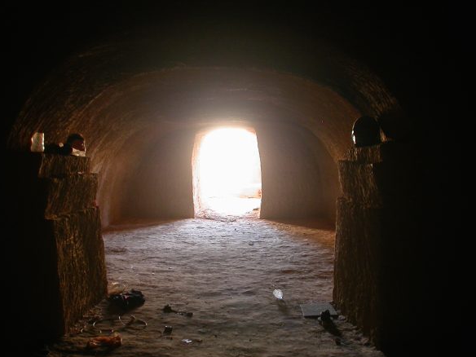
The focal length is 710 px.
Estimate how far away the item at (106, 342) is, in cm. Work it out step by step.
Opposite edges: (85, 344), (122, 340)
Real size ≈ 28.1 cm
Size in pixels = √((122 − 85)² + (344 − 340)²) = 37 px
Distance = focal length × real size ÷ size in pixels = 710 × 28.1 ÷ 37 = 539.2 cm
